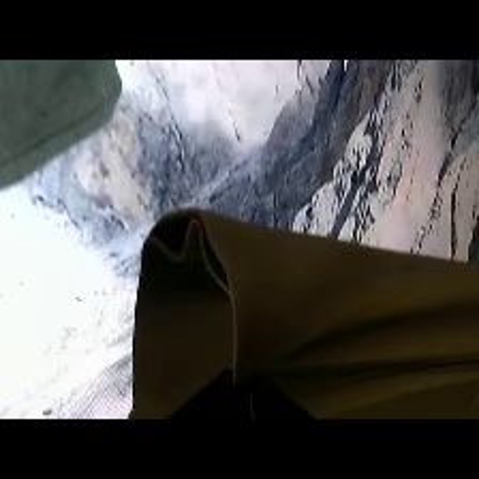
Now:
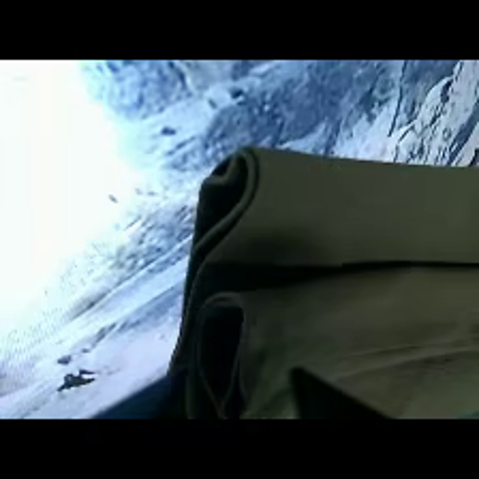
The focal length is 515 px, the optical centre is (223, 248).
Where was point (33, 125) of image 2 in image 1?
[44, 230]
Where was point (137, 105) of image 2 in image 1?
[109, 213]
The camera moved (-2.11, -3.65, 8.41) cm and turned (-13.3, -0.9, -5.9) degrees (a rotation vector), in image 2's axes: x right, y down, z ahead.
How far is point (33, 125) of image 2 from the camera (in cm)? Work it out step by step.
In image 1: (44, 230)
Lens distortion: small
With the camera's turn undone = (44, 230) rotated by (13.3, 0.9, 5.9) degrees = (55, 89)
Disparity in y = 89 - 125 = -36 px
Pixels from centre = 89 - 248 = -159 px
Depth = (focal length * move down - pixels from centre * move ahead) / disparity = (515 * (-3.65) - (-159) * 8.41) / (-36) = (-1879.75 - (-1337.19)) / (-36) = -542.56 / (-36) = 15.1 cm
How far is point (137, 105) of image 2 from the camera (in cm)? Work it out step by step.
In image 1: (109, 213)
Lens distortion: small
With the camera's turn undone = (109, 213) rotated by (13.3, 0.9, 5.9) degrees = (123, 77)
Disparity in y = 77 - 105 = -28 px
Pixels from centre = 77 - 248 = -171 px
Depth = (focal length * move down - pixels from centre * move ahead) / disparity = (515 * (-3.65) - (-171) * 8.41) / (-28) = (-1879.75 - (-1438.11)) / (-28) = -441.64 / (-28) = 15.8 cm
